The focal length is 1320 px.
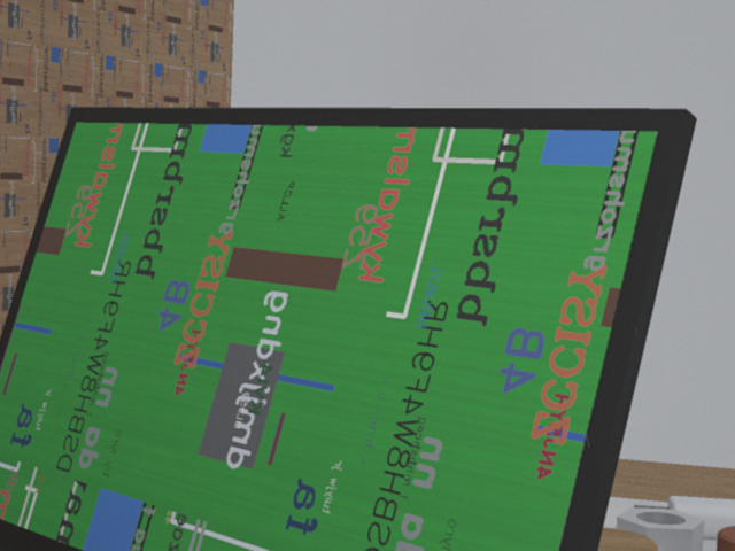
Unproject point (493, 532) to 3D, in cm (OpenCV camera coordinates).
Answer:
(4.2, 8.6, 43.9)

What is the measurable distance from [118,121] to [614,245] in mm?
295

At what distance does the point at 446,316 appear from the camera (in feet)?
1.571

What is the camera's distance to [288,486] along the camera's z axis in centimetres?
50.4

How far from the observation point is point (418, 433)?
47.1 centimetres

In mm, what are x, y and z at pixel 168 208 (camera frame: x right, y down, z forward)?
(-91, -31, 600)

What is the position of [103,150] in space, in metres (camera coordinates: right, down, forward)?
(-0.129, -0.061, 0.645)

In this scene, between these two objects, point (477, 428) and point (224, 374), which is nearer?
point (477, 428)

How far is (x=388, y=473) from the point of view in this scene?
0.475 m

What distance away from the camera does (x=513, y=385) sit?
45.1 cm

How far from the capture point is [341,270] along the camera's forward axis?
519mm

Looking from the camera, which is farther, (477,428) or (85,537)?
(85,537)

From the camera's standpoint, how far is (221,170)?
584 millimetres

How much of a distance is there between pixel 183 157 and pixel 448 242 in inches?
6.60

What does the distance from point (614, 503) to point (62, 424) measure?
0.337 meters

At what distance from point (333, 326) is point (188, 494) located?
9.4 centimetres

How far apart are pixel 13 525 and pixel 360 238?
0.223m

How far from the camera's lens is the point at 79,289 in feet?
2.048

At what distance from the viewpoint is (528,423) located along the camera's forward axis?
0.443 m

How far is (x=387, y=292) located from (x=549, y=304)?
7.3cm
